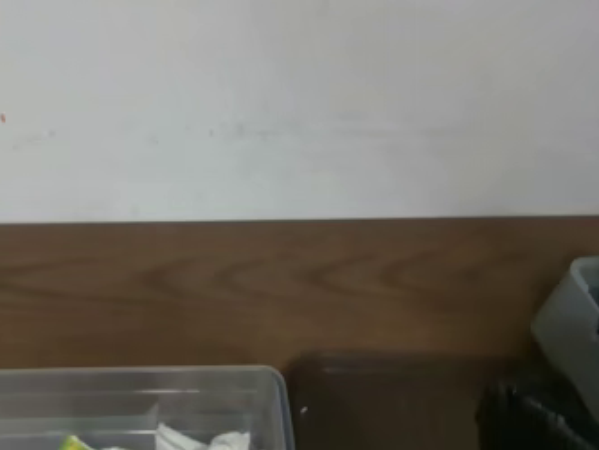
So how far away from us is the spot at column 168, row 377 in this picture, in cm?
Estimated at 50.9 centimeters.
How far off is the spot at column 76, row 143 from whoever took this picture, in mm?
675 millimeters.
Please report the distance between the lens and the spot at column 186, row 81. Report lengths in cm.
About 64.1 centimeters from the camera.
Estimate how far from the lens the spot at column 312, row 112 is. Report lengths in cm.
About 69.2 centimeters.
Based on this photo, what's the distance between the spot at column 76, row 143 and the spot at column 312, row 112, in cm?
roughly 28.5 centimeters
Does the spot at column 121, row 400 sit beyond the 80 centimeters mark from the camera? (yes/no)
No
